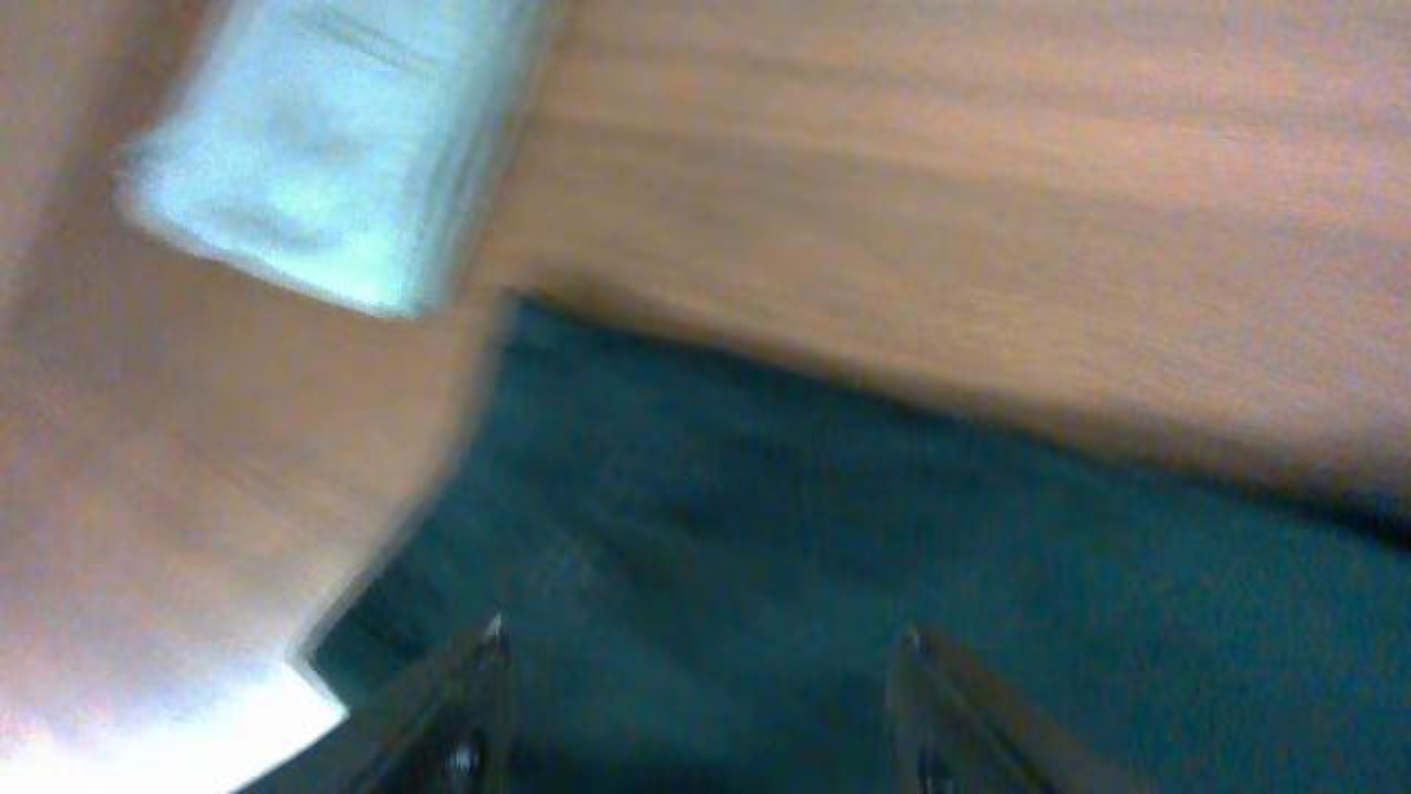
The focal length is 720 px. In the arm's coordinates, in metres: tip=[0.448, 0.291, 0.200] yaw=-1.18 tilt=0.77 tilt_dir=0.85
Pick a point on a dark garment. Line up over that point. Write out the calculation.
Dark garment: pixel (708, 517)
Where the gripper would land: (906, 604)
Gap right in the image ~ -0.083 m
Gap up in the image ~ 0.037 m
Image right, in the arm's axes = (cos(yaw), sin(yaw)) = (cos(-1.18), sin(-1.18)) = (0.381, -0.925)
Image up, in the arm's axes = (-sin(yaw), cos(yaw)) = (0.925, 0.381)
Move = gap right * image right + gap up * image up = -0.083 * (0.381, -0.925) + 0.037 * (0.925, 0.381) = (0.003, 0.091) m
Goal = tip + move = (0.448, 0.291) + (0.003, 0.091) = (0.451, 0.382) m
Length of the move = sqrt(0.003**2 + 0.091**2) = 0.091 m
Lined up before moving (within 0.02 m)? 0.091 >= 0.02, so no
